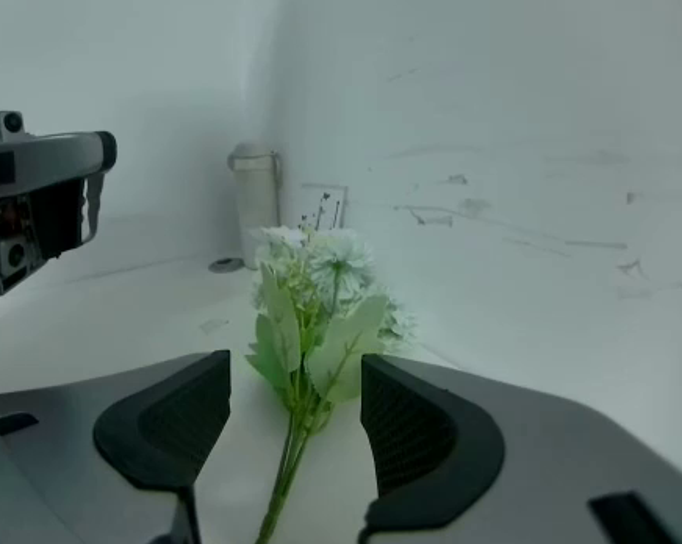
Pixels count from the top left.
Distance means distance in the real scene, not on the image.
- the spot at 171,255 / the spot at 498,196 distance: 50.3 cm.
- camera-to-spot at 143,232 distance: 33.7 cm.
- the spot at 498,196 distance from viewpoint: 14.8 cm.
